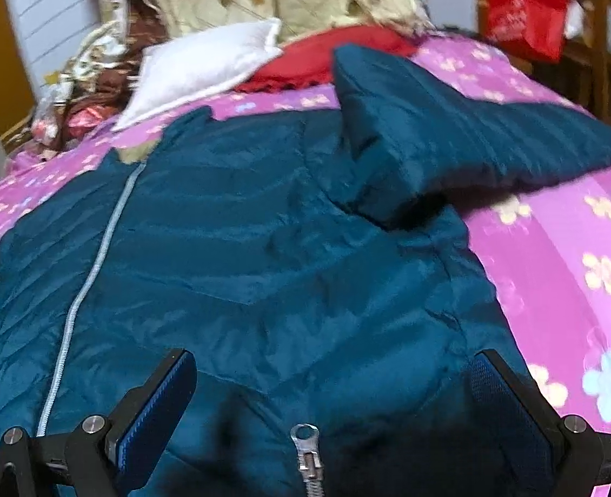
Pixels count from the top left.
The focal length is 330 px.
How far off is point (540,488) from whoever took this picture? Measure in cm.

4.9 centimetres

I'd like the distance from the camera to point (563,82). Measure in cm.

76.6 centimetres

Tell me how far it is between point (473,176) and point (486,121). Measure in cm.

9.3 centimetres

